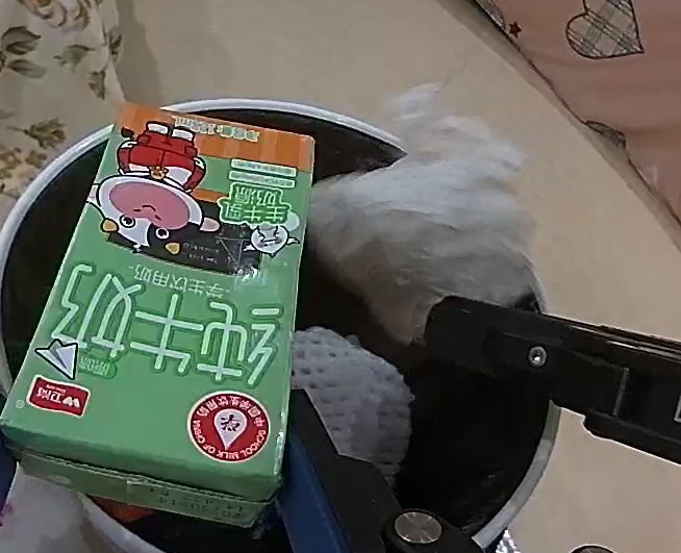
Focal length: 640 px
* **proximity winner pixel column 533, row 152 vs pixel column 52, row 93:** pixel column 52, row 93
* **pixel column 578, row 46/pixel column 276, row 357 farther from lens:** pixel column 578, row 46
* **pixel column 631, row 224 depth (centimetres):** 123.2
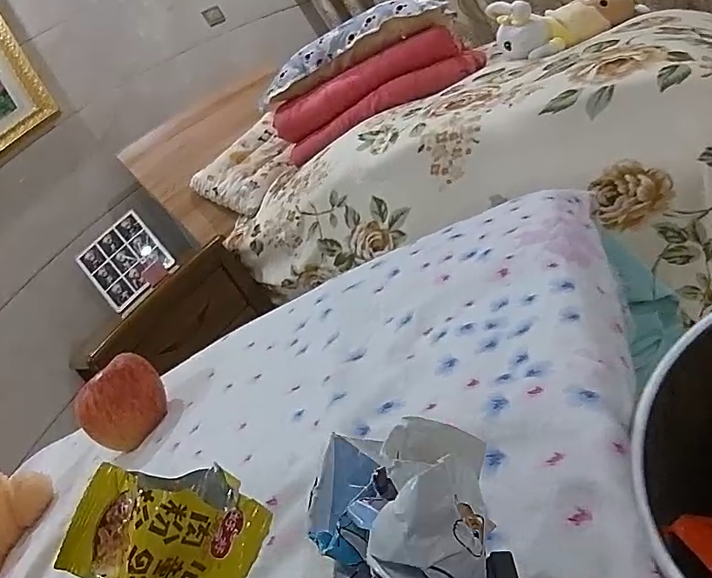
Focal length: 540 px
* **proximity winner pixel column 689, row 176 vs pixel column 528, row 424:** pixel column 528, row 424
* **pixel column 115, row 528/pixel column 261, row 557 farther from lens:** pixel column 261, row 557
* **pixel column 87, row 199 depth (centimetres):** 170.3
